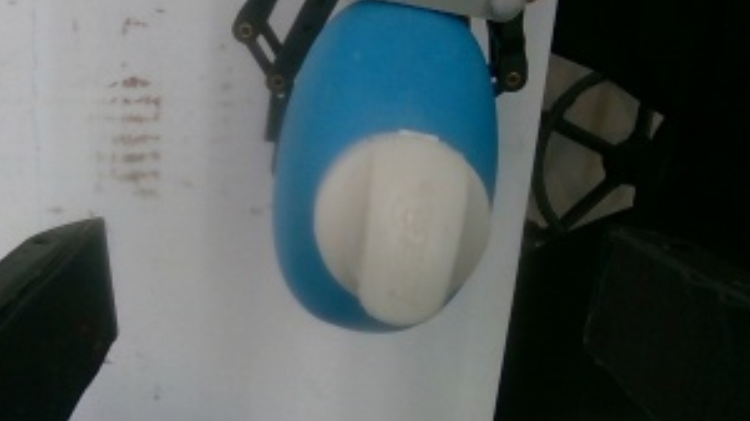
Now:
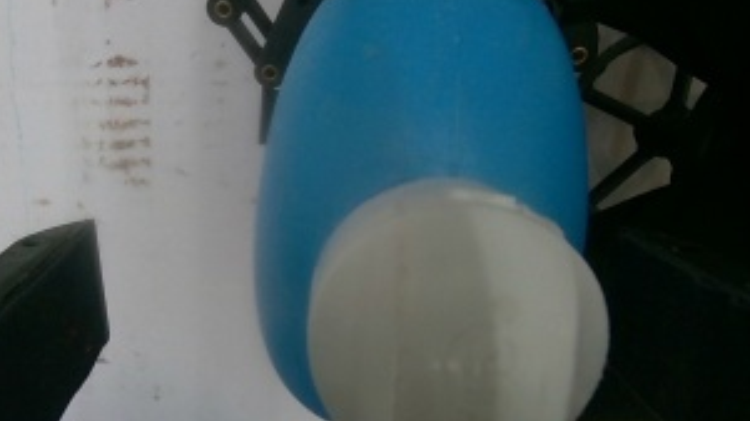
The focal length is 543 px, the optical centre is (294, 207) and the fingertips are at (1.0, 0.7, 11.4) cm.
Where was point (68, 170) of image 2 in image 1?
[81, 181]
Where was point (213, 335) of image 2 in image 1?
[212, 336]
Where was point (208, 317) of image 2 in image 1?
[208, 320]
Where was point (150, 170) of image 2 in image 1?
[158, 182]
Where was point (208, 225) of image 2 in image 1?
[211, 233]
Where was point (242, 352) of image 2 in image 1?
[240, 353]
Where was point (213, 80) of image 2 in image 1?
[218, 101]
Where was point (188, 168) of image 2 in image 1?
[194, 180]
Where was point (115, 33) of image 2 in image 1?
[131, 57]
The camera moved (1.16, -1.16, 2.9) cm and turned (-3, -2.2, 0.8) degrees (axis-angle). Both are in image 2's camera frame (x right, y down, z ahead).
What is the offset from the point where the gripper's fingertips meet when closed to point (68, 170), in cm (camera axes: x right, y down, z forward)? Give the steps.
Same point in image 1: (81, 181)
Lens distortion: small
Corrected for the turn = (81, 181) rotated by (3, 2.2, -0.8) degrees = (103, 156)
Disparity in x = 103 − 68 = 35 px
Pixels from centre = 103 − 294 = -191 px
Depth = (focal length × move right − pixels from centre × move ahead) / disparity = (543 × 1.16 − (-191) × 2.9) / 35 = (629.88 − (-553.9)) / 35 = 1183.78 / 35 = 33.8 cm
Right of the camera = (x − centre x) × depth / focal length = (68 − 294) × 33.8 / 543 = -14.1 cm
Down from the camera = (y − centre y) × depth / focal length = (170 − 207) × 33.8 / 543 = -2.3 cm
Offset = (right, down, depth) − fingertips = (-14.1, -2.3, 33.8) − (1.0, 0.7, 11.4) = (-15.1, -3.0, 22.4) cm
Between the fingers? no
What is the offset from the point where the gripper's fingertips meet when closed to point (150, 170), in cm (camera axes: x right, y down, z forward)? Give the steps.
Same point in image 1: (158, 182)
Lens distortion: small
Corrected for the turn = (158, 182) rotated by (3, 2.2, -0.8) degrees = (179, 156)
Disparity in x = 179 − 150 = 29 px
Pixels from centre = 179 − 294 = -115 px
Depth = (focal length × move right − pixels from centre × move ahead) / disparity = (543 × 1.16 − (-115) × 2.9) / 29 = (629.88 − (-333.5)) / 29 = 963.38 / 29 = 33.2 cm
Right of the camera = (x − centre x) × depth / focal length = (150 − 294) × 33.2 / 543 = -8.8 cm
Down from the camera = (y − centre y) × depth / focal length = (170 − 207) × 33.2 / 543 = -2.3 cm
Offset = (right, down, depth) − fingertips = (-8.8, -2.3, 33.2) − (1.0, 0.7, 11.4) = (-9.8, -3.0, 21.8) cm
Between the fingers? no
